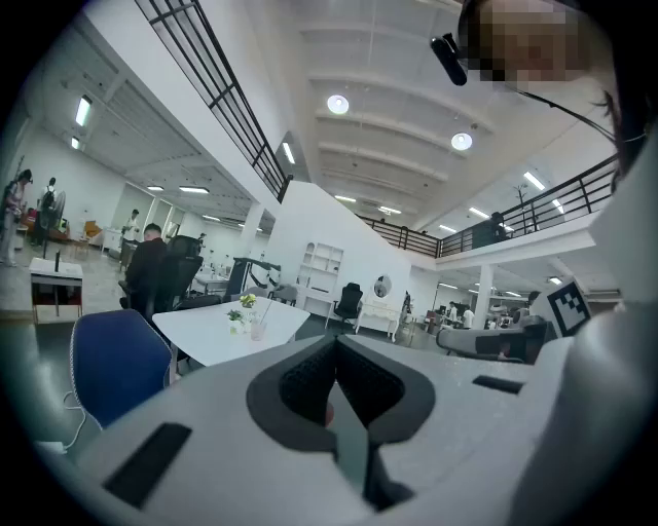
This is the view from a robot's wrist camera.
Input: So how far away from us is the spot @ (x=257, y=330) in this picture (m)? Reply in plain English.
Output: It's roughly 0.69 m from the lens.
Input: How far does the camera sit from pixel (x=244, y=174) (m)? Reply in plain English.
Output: I'd say 2.41 m.
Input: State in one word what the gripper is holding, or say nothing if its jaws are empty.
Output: Nothing
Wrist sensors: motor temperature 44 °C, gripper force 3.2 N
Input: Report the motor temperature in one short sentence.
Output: The motor temperature is 44 °C.
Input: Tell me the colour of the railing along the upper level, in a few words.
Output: Black or very dark
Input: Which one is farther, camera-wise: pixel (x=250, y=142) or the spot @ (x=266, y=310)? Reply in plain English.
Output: It would be pixel (x=250, y=142).
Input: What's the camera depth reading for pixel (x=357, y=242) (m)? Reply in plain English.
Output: The depth is 3.90 m.
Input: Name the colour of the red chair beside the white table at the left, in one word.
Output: Blue
